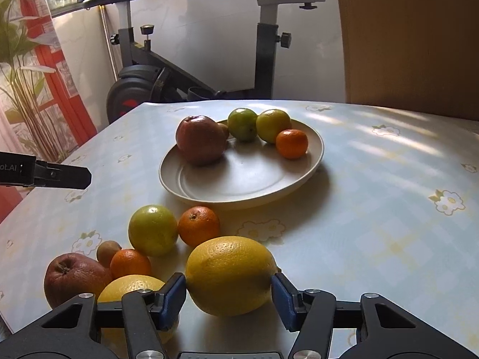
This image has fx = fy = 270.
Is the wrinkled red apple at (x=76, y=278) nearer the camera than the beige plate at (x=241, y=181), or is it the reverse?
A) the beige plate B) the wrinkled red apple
B

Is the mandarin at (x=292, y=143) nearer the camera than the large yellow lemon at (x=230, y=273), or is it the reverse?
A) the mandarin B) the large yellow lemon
B

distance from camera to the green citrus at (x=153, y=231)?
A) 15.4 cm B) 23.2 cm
B

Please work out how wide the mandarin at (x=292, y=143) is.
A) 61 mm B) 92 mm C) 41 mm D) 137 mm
C

